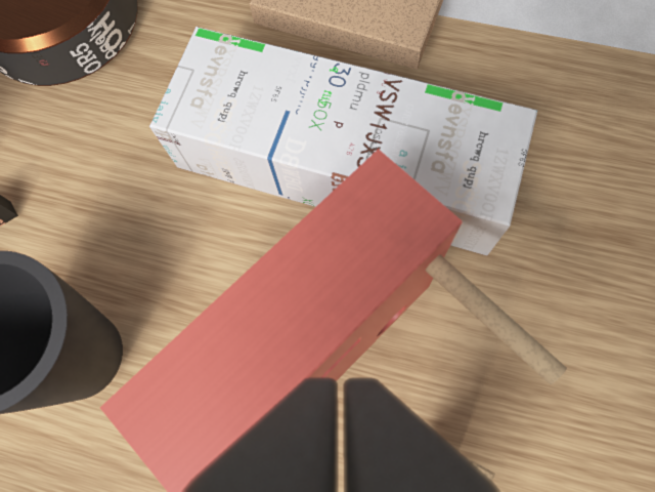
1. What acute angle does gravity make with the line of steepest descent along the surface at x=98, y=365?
7°
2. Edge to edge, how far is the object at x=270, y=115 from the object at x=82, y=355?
7 cm
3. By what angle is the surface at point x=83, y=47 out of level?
90°
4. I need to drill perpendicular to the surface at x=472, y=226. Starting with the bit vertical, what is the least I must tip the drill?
90°
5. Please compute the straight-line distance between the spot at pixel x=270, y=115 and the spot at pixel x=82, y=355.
12 cm
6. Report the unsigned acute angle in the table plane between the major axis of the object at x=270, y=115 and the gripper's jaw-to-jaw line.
18°
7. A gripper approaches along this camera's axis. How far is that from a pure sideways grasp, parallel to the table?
72°
